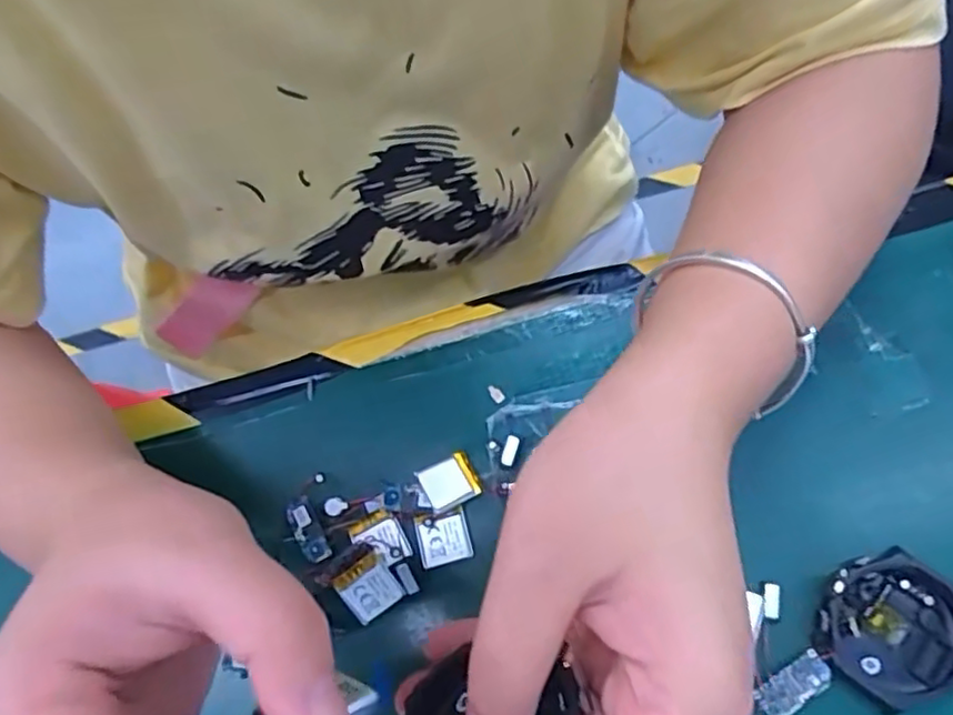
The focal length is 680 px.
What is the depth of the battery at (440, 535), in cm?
28.4
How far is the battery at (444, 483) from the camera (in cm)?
29.1
